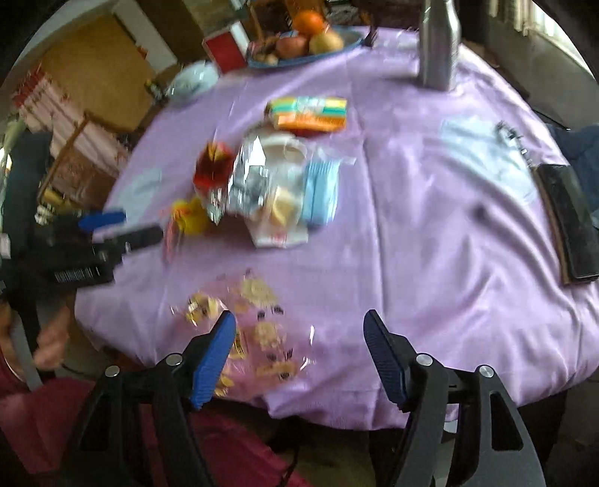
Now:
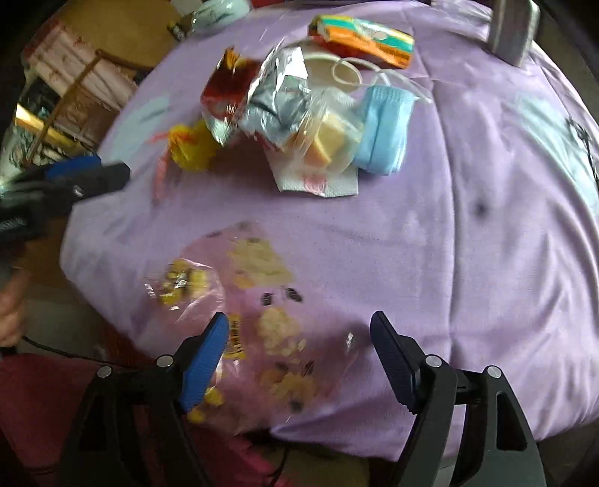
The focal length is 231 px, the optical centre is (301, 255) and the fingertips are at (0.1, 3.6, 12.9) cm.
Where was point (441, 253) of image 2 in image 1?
[371, 270]
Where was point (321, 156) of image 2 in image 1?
[278, 220]
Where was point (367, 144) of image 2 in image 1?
[307, 207]
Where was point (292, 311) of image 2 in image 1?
[278, 320]
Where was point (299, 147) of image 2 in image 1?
[265, 215]
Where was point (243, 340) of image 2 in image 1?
[244, 345]
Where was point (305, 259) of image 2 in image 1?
[279, 287]
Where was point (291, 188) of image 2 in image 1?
[263, 244]
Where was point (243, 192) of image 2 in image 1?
[231, 249]
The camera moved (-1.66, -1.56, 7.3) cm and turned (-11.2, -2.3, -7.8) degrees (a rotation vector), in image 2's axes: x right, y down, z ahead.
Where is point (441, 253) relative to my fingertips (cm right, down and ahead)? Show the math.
In image 1: (371, 270)
Lens distortion: too large to triangulate
Depth ≈ 12.3 cm
Right of the camera ≈ 8.6 cm
Down from the camera ≈ -0.2 cm
Offset = (right, down, depth) − fingertips = (8.6, -0.2, 12.3) − (0.1, 3.6, 12.9) = (8.5, -3.8, -0.6) cm
Between the fingers? no
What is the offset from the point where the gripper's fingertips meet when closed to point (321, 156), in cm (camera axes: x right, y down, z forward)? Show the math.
In image 1: (278, 220)
Lens distortion: small
Without the rotation = (278, 220) rotated by (11.2, 2.3, 7.8) degrees = (295, 170)
Parallax in x = 295 − 321 = -26 px
Pixels from centre = 295 − 301 = -6 px
Depth = (focal length × move right − pixels from centre × move ahead) / parallax = (231 × (-1.66) − (-6) × 7.3) / (-26) = (-383.46 − (-43.8)) / (-26) = -339.66 / (-26) = 13.1 cm
Right of the camera ≈ 1.2 cm
Down from the camera ≈ -6.0 cm
Offset = (right, down, depth) − fingertips = (1.2, -6.0, 13.1) − (0.1, 3.6, 12.9) = (1.1, -9.6, 0.2) cm
Between the fingers? no
